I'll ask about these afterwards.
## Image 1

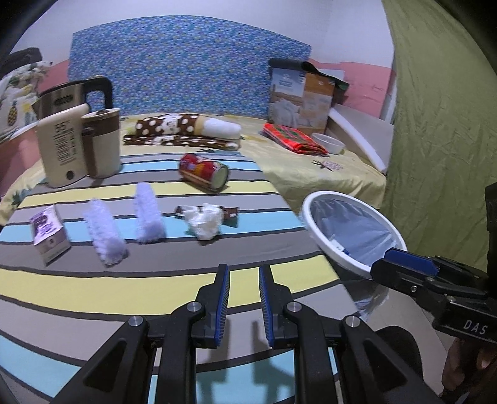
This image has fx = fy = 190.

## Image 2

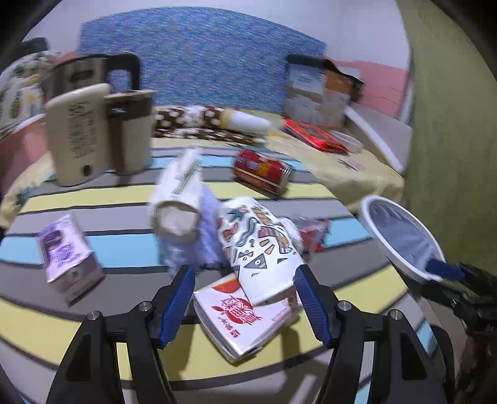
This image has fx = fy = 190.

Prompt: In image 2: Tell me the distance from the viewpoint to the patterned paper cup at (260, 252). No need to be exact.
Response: Roughly 128 millimeters.

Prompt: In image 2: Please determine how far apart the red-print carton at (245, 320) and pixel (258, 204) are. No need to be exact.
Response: Roughly 93 millimeters.

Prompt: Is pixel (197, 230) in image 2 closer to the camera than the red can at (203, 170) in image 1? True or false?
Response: True.

